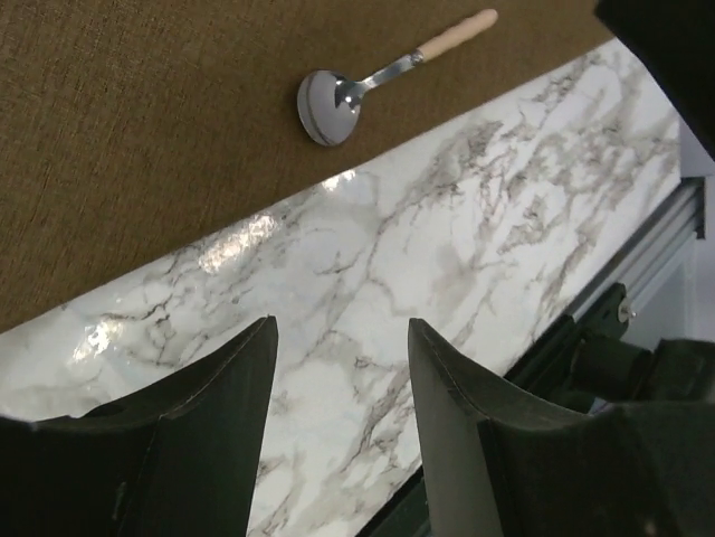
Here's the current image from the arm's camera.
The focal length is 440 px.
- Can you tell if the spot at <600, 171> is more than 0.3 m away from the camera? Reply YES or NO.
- YES
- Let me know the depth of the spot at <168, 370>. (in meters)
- approximately 0.220 m
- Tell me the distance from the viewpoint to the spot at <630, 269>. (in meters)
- approximately 0.502 m
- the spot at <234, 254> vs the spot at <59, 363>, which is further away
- the spot at <234, 254>
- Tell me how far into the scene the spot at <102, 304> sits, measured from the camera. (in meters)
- approximately 0.196 m
